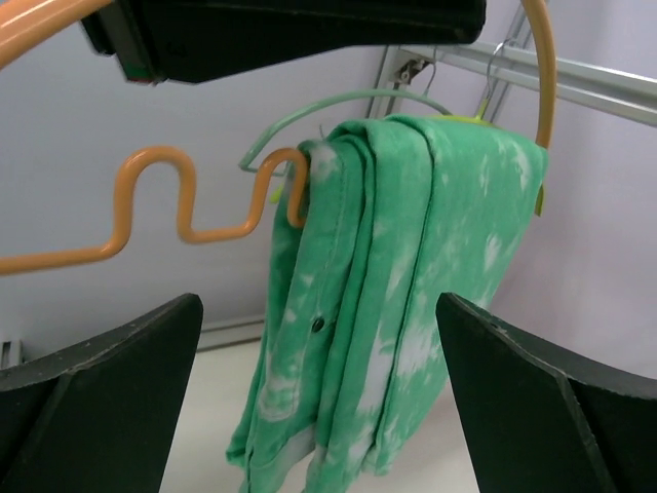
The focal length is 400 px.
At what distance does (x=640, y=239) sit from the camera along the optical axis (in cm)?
56.3

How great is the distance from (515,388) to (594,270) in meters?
0.64

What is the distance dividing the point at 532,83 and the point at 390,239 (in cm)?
28.7

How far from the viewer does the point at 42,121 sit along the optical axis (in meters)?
0.42

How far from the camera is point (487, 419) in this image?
10.7 centimetres

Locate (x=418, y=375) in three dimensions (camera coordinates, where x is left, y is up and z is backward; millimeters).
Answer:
(-57, -80, -254)

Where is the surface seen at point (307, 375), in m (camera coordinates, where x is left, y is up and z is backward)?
(0.011, -0.065, -0.209)

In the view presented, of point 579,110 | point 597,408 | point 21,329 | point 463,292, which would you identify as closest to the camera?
point 597,408

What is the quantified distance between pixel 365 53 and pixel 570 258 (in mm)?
452

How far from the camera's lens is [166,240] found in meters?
0.57

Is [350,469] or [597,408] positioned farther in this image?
[350,469]

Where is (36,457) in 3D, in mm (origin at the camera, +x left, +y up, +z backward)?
(48, -34, -65)

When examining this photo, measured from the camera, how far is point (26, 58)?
0.39 meters

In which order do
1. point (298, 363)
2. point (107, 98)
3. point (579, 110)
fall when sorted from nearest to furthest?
point (298, 363) → point (107, 98) → point (579, 110)

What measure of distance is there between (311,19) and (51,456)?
0.325 ft

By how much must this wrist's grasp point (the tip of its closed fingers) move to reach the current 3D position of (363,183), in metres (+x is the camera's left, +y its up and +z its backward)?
(-0.018, 0.048, -0.018)

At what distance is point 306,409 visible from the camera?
0.22 m

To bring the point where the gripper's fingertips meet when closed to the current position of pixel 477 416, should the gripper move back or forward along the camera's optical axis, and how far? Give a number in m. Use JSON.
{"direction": "back", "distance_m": 0.036}

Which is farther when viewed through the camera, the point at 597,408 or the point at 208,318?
the point at 208,318

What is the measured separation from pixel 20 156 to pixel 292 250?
0.41 meters

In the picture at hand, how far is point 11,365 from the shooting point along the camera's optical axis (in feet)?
1.65

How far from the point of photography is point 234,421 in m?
0.52

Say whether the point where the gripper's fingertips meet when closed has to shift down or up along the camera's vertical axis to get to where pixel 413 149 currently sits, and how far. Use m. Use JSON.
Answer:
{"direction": "up", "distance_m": 0.064}

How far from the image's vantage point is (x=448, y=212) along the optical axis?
0.669ft

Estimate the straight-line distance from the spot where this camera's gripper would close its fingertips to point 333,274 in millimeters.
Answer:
33

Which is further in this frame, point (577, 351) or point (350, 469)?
point (577, 351)

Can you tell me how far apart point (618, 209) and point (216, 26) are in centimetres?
66.5
